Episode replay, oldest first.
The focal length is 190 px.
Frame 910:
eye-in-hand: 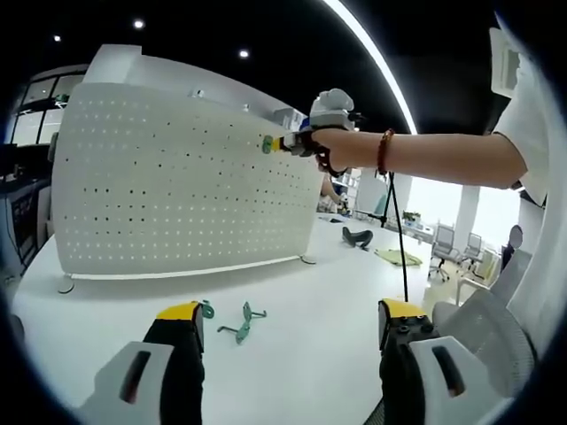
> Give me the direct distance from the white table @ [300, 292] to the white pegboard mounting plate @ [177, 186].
Taking depth into account, the white table @ [300, 292] and the white pegboard mounting plate @ [177, 186] are 34.9 centimetres apart.
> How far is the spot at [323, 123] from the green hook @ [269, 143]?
distance from the spot at [323, 123] to the green hook @ [269, 143] is roughly 17.5 centimetres
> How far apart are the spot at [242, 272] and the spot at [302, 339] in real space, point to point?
The estimated distance from the spot at [302, 339] to the spot at [242, 272] is 24.2 centimetres.
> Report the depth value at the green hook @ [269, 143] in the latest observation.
In camera coordinates, the green hook @ [269, 143] in the latest observation has a depth of 42.5 centimetres.
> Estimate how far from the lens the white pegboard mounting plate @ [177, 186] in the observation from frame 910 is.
Relative to the camera, the white pegboard mounting plate @ [177, 186] in the observation from frame 910 sits at a depth of 31.0 centimetres.
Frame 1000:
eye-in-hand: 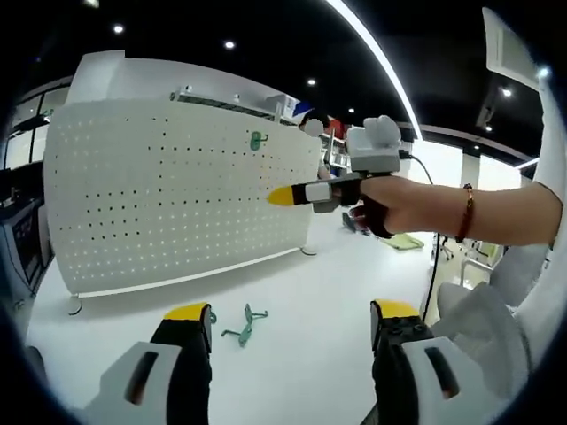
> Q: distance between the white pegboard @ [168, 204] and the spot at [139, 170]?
Between the white pegboard @ [168, 204] and the spot at [139, 170], the distance is 8.9 centimetres.
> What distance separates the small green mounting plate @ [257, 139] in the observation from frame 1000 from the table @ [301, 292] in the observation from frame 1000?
From the small green mounting plate @ [257, 139] in the observation from frame 1000 to the table @ [301, 292] in the observation from frame 1000 it is 36.1 centimetres.
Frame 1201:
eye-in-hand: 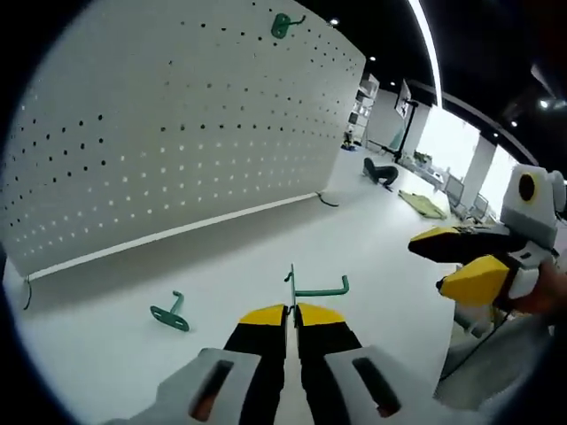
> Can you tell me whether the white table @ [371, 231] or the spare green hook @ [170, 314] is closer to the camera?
In this photo, of the white table @ [371, 231] and the spare green hook @ [170, 314], the one closer to the camera is the spare green hook.
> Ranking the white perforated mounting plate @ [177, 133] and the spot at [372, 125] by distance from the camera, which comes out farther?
Comparing how far the white perforated mounting plate @ [177, 133] and the spot at [372, 125] are from the camera, the farther is the spot at [372, 125].
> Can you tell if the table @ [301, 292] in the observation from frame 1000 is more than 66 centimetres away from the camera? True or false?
False
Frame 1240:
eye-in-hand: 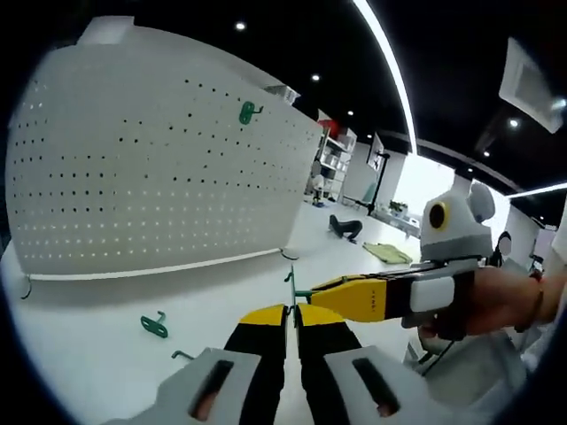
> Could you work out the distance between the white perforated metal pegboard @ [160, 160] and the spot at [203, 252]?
The Euclidean distance from the white perforated metal pegboard @ [160, 160] to the spot at [203, 252] measures 20.3 centimetres.
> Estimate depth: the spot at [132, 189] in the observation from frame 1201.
The distance from the camera to the spot at [132, 189] in the observation from frame 1201 is 16.7 centimetres.
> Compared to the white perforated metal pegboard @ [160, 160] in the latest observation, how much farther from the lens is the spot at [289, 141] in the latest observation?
The depth of the spot at [289, 141] in the latest observation exceeds that of the white perforated metal pegboard @ [160, 160] in the latest observation by 17.7 centimetres.
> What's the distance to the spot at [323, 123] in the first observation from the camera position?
The spot at [323, 123] in the first observation lies at roughly 28.6 centimetres from the camera.
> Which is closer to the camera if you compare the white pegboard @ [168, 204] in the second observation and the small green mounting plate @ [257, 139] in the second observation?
When the white pegboard @ [168, 204] in the second observation and the small green mounting plate @ [257, 139] in the second observation are compared by distance to the camera, the closer is the white pegboard.
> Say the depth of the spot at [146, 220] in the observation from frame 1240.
The estimated depth of the spot at [146, 220] in the observation from frame 1240 from the camera is 24.3 centimetres.
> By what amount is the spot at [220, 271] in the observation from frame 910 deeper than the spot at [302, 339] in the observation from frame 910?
Relative to the spot at [302, 339] in the observation from frame 910, the spot at [220, 271] in the observation from frame 910 is further back by 16.2 centimetres.
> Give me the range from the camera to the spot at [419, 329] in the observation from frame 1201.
In camera coordinates, the spot at [419, 329] in the observation from frame 1201 has a depth of 18.7 centimetres.
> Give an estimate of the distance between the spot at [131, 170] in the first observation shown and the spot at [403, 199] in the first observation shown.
The Euclidean distance from the spot at [131, 170] in the first observation shown to the spot at [403, 199] in the first observation shown measures 571.7 centimetres.
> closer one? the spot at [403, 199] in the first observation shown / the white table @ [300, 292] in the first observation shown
The nearer to the camera, of the spot at [403, 199] in the first observation shown and the white table @ [300, 292] in the first observation shown, is the white table @ [300, 292] in the first observation shown.
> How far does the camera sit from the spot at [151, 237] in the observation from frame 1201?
Measured from the camera, the spot at [151, 237] in the observation from frame 1201 is 22.3 centimetres away.
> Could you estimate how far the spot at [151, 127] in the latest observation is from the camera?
The spot at [151, 127] in the latest observation is at a depth of 19.5 centimetres.
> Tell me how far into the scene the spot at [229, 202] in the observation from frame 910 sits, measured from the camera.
The camera depth at the spot at [229, 202] in the observation from frame 910 is 39.8 centimetres.
